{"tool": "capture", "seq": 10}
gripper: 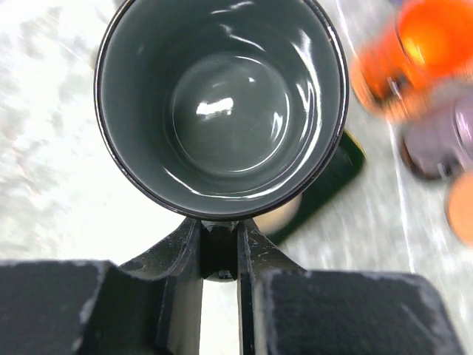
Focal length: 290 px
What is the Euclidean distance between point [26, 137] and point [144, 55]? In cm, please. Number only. 32.1
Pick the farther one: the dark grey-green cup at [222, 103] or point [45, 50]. point [45, 50]
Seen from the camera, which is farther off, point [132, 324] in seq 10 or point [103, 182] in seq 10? point [103, 182] in seq 10
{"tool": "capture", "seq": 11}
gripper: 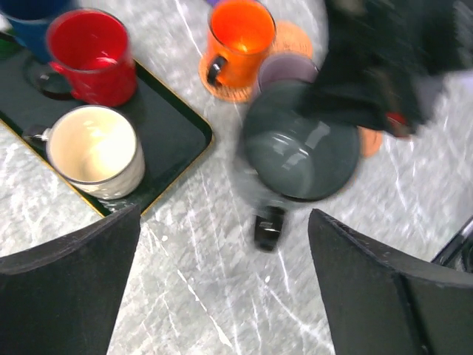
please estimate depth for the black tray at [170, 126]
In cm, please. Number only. 40.7
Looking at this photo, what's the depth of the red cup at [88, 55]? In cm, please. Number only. 38.0
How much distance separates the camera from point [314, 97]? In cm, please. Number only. 19.9
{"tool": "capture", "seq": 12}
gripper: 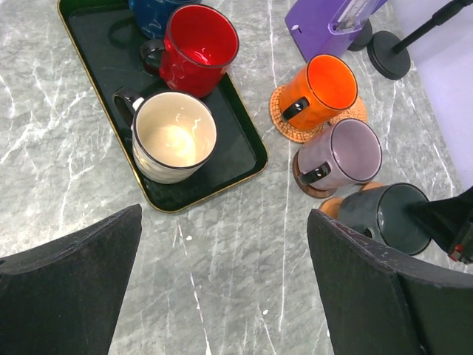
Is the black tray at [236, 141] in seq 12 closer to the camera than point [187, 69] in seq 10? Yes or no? No.
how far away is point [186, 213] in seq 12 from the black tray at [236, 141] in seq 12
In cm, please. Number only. 13.0
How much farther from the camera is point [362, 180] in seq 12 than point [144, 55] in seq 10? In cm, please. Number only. 26.4
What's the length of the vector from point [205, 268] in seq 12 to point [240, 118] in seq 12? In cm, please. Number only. 21.7
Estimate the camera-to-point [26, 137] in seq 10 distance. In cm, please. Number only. 35.1
